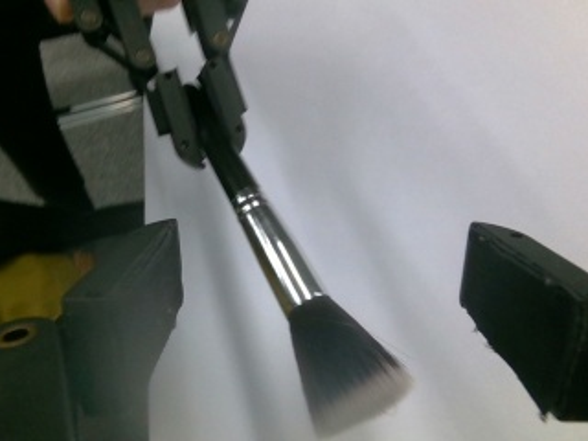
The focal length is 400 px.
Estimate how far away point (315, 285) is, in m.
0.110
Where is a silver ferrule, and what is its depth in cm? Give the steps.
Pixel: (296, 287)
Endpoints: (257, 255), (289, 239)
Apparent size = √((289 - 257)² + (255 - 239)²) = 36 px
Actual size ≈ 1.0 cm
Depth = focal length × actual size / apparent size = 400 × 1.0 / 36 = 11.1 cm
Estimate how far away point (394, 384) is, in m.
0.091
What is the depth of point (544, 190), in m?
0.237
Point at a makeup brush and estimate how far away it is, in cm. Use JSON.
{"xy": [355, 379], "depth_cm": 9.2}
